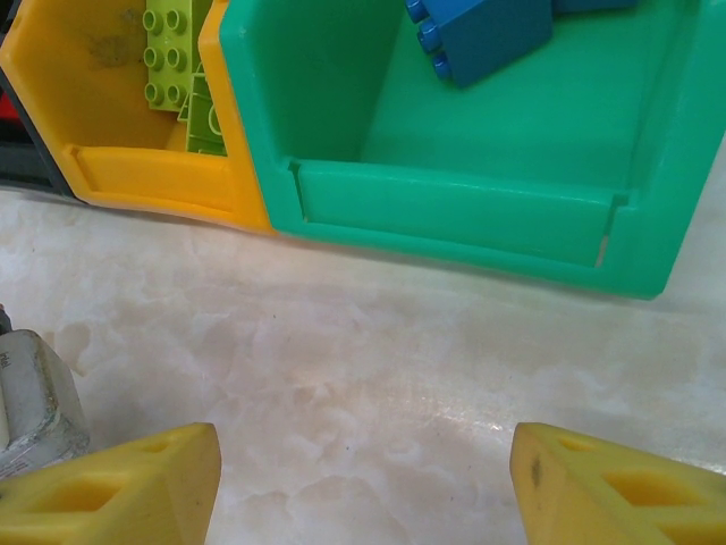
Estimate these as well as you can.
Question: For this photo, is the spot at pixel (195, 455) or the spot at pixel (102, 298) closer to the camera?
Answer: The spot at pixel (195, 455)

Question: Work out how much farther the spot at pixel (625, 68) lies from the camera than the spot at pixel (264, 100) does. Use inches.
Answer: 0.9 inches

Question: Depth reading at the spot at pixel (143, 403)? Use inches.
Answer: 8.2 inches

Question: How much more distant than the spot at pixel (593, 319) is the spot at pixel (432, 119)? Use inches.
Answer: 1.5 inches

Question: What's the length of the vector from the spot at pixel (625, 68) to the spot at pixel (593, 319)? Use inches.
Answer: 3.5 inches

